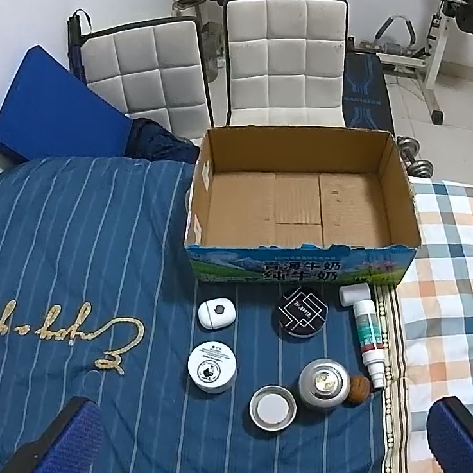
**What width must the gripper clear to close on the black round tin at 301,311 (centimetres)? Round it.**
About 7 cm

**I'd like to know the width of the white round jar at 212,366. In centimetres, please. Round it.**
About 7 cm

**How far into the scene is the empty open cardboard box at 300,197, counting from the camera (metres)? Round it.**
About 0.70 m

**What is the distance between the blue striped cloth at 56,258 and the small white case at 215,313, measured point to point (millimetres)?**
About 312 mm

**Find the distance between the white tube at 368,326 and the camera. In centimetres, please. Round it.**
About 56 cm

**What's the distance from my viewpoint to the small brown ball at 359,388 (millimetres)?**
About 516 mm

